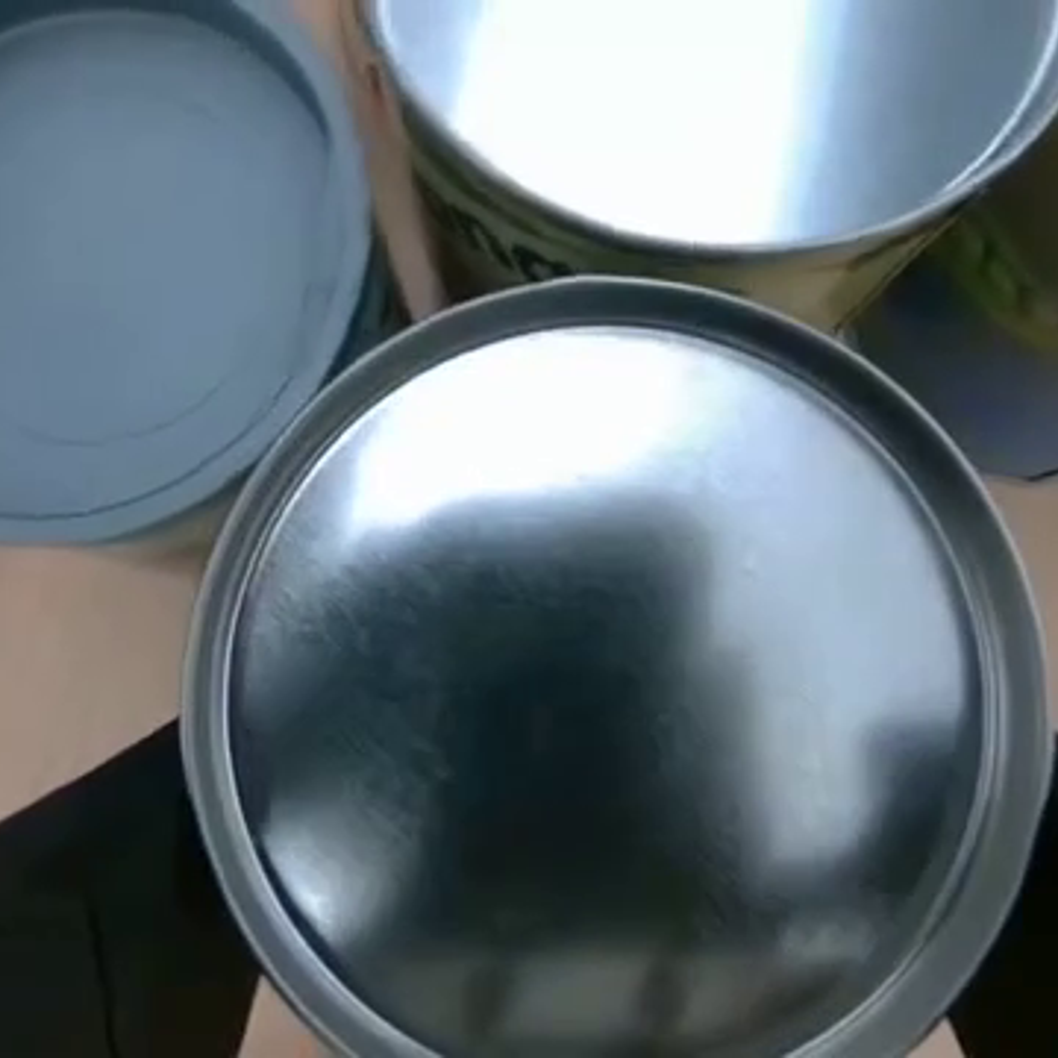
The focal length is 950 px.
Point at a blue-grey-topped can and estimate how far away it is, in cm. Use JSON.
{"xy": [51, 265], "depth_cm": 9.7}
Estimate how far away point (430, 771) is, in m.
0.070
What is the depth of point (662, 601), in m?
0.073
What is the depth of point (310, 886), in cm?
6.9
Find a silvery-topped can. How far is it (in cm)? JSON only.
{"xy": [609, 662], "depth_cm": 7.2}
